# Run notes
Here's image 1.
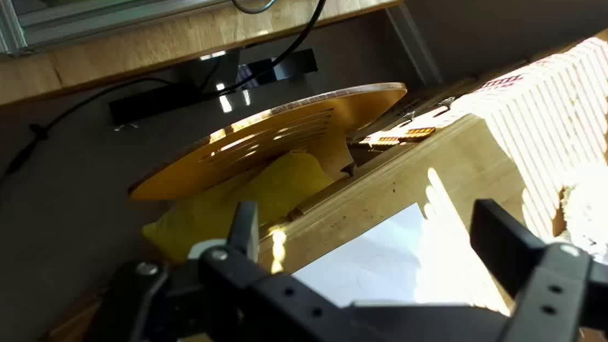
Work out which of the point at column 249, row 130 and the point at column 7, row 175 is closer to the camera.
the point at column 249, row 130
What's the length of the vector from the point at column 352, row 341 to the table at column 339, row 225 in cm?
52.0 cm
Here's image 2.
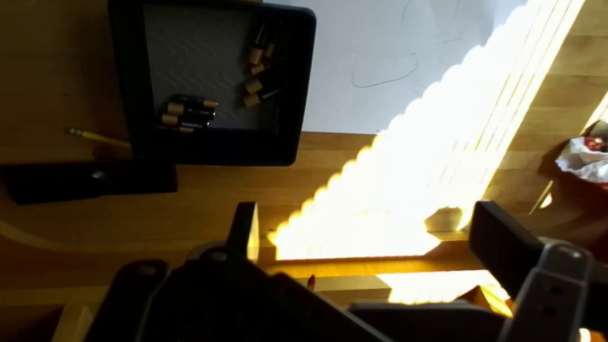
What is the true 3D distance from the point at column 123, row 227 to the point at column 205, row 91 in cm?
24.2 cm
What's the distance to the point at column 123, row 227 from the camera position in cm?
53.2 cm
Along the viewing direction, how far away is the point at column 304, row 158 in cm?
49.7 cm
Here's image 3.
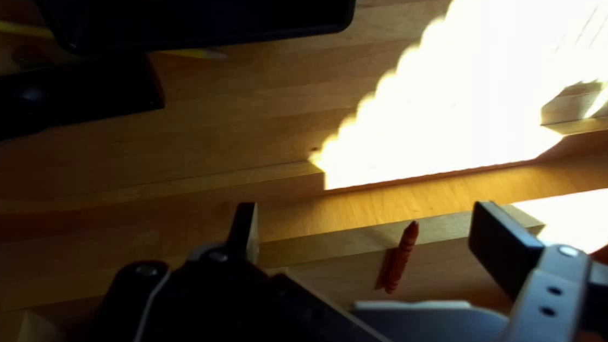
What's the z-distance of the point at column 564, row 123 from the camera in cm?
42.7 cm
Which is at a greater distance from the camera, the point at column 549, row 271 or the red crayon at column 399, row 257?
the red crayon at column 399, row 257
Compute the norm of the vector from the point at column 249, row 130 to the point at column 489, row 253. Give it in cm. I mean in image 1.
41.6 cm
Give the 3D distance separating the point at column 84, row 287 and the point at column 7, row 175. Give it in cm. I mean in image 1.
40.9 cm
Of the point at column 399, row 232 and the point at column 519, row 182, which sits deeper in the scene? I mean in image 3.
the point at column 519, row 182
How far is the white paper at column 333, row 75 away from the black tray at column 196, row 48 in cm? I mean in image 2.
14.4 cm
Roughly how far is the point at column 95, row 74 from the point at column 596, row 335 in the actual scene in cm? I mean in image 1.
86.5 cm
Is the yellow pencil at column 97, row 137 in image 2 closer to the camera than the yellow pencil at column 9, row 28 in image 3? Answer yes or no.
no
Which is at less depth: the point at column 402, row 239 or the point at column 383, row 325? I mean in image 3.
the point at column 383, row 325
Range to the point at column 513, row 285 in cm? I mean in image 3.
13.3 cm
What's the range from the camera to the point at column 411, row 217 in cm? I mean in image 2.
59.3 cm
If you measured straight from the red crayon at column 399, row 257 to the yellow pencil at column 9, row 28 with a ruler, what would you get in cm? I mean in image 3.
28.4 cm
